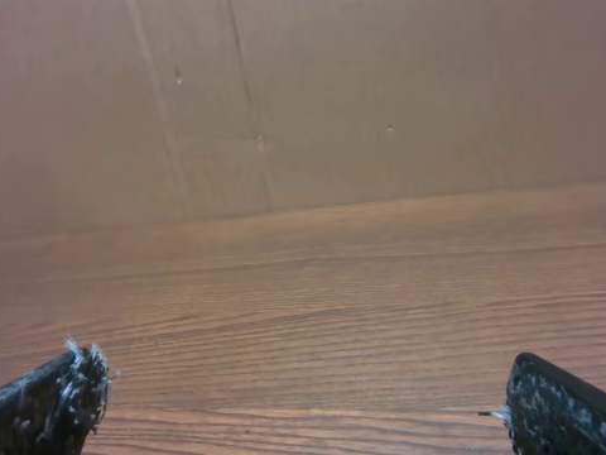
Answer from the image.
<question>Say whether point 120,287 sits closer to the lens than point 491,250 does. Reply YES or NO.</question>
<answer>NO</answer>
<question>Which of point 548,434 or point 283,436 is the shorter distance from the camera?</question>
<answer>Point 548,434</answer>
<question>From the camera's point of view, is point 169,378 or point 463,152 farther away?</question>
<answer>Point 463,152</answer>
<question>Along the viewing direction, how far away is point 136,351, in m?</question>
<answer>0.405 m</answer>
<question>What's the straight distance from point 491,250 over to point 283,436, in m?</question>
<answer>0.304 m</answer>
